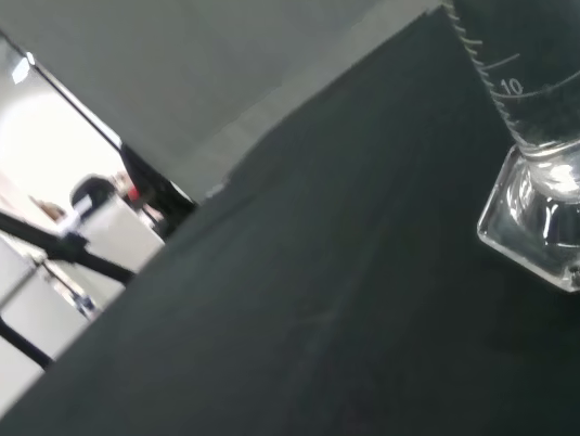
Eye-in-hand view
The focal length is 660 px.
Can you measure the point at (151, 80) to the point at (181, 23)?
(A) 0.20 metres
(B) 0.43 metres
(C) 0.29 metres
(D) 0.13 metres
(C)
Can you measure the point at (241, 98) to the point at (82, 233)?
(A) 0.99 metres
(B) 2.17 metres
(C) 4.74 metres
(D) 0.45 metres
(A)
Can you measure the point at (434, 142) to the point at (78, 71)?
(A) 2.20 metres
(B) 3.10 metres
(A)
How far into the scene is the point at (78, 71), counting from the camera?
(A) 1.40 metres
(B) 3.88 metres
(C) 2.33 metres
(C)
